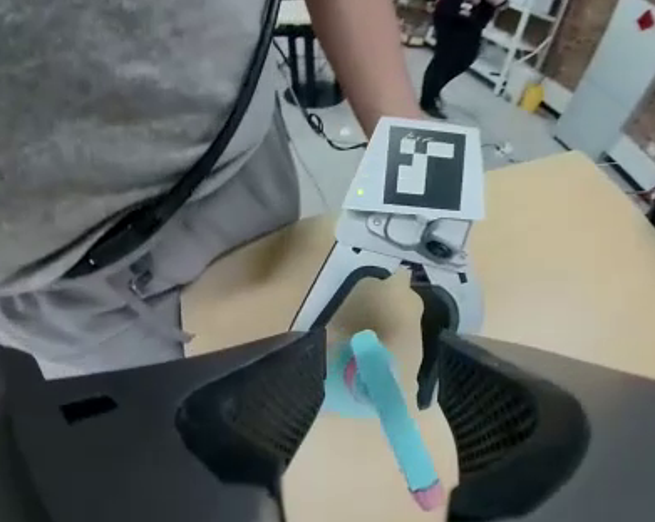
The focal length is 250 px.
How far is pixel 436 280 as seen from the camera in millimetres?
169

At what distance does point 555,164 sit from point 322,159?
149.5 cm

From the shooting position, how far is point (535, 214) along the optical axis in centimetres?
38.5

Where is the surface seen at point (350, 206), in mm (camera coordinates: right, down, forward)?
(14, -32, 149)

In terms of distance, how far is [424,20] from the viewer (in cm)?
241.0

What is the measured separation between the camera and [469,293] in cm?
16.7

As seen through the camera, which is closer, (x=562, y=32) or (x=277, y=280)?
(x=277, y=280)

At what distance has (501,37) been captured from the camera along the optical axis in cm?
166.4

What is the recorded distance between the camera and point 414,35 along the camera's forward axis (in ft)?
8.289

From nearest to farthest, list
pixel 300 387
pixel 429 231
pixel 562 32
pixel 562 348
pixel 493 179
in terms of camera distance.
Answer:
pixel 300 387, pixel 429 231, pixel 562 348, pixel 493 179, pixel 562 32

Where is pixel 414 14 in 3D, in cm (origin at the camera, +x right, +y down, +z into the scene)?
(113.7, -361.0, 247.4)

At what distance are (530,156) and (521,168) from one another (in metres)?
1.733

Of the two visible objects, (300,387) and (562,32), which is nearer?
(300,387)

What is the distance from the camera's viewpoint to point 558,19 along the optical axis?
115.0cm

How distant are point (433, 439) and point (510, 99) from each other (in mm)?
3186

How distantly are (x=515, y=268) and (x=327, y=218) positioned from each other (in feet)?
1.068

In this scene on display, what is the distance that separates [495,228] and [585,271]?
198mm

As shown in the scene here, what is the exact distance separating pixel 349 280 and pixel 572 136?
8.932 feet

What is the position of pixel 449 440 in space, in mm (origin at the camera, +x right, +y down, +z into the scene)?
(132, 221, 257)

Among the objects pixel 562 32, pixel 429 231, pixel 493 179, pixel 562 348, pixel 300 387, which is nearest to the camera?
pixel 300 387

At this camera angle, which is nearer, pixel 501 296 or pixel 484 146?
pixel 501 296

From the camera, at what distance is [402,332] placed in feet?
1.098

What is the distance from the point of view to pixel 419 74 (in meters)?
2.190
